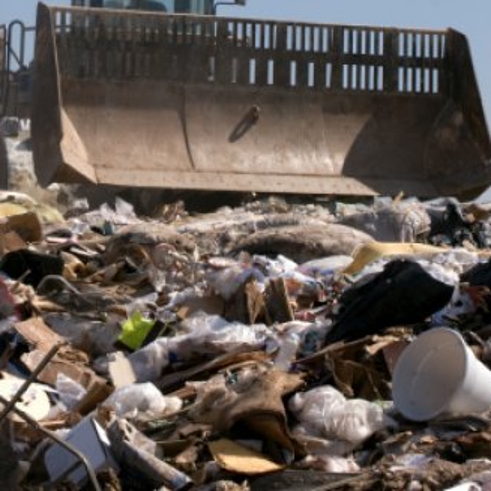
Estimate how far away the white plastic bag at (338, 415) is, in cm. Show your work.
Edges: (290, 399), (382, 429)
Real span ≈ 30.1 cm
Apparent span = √((382 − 290)² + (429 − 399)²) = 97 px
Focal length ≈ 1470 px
Distance from the camera = focal length × real span ÷ apparent span = 1470 × 30.1 ÷ 97 = 456.2 cm
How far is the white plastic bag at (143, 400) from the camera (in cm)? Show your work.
Edges: (104, 405), (182, 403)
Real span ≈ 26.4 cm
Apparent span = √((182 − 104)² + (405 − 403)²) = 78 px
Distance from the camera = focal length × real span ÷ apparent span = 1470 × 26.4 ÷ 78 = 497.5 cm
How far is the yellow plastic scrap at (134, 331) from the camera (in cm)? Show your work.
Edges: (145, 314), (125, 349)
Real span ≈ 15.7 cm
Apparent span = √((145 − 125)² + (349 − 314)²) = 40 px
Distance from the camera = focal length × real span ÷ apparent span = 1470 × 15.7 ÷ 40 = 577.0 cm
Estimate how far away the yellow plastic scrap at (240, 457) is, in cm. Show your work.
Edges: (208, 447), (282, 466)
Real span ≈ 23.0 cm
Apparent span = √((282 − 208)² + (466 − 447)²) = 76 px
Distance from the camera = focal length × real span ÷ apparent span = 1470 × 23.0 ÷ 76 = 444.9 cm
